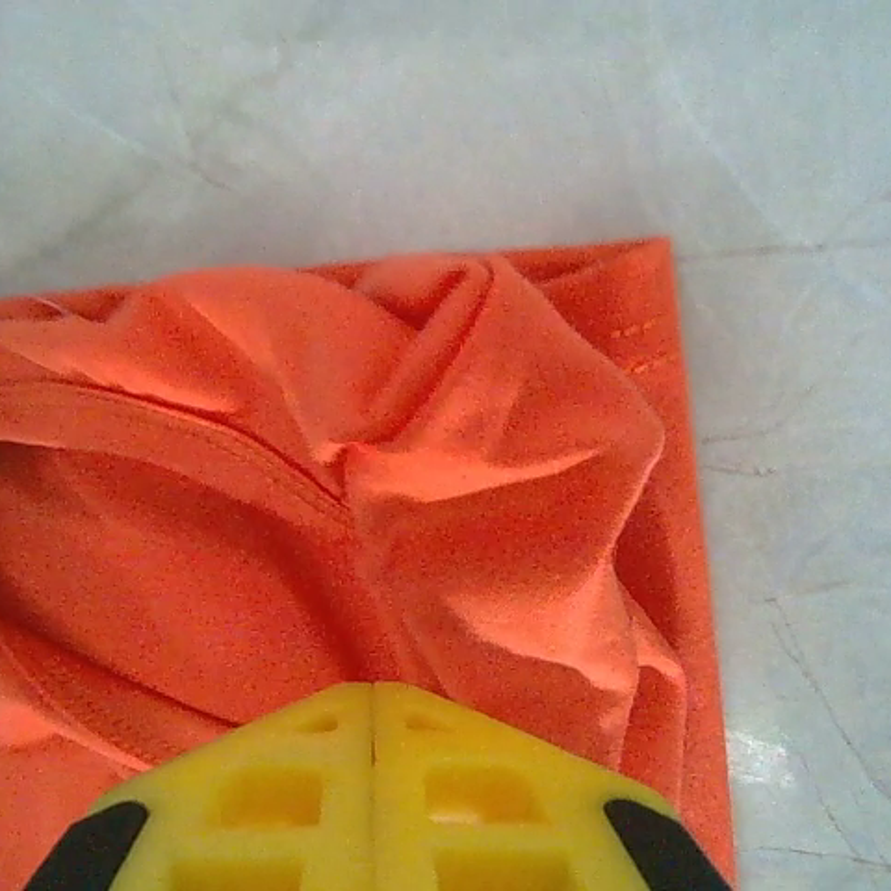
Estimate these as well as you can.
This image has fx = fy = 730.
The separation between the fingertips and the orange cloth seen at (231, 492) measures 0.06 meters.
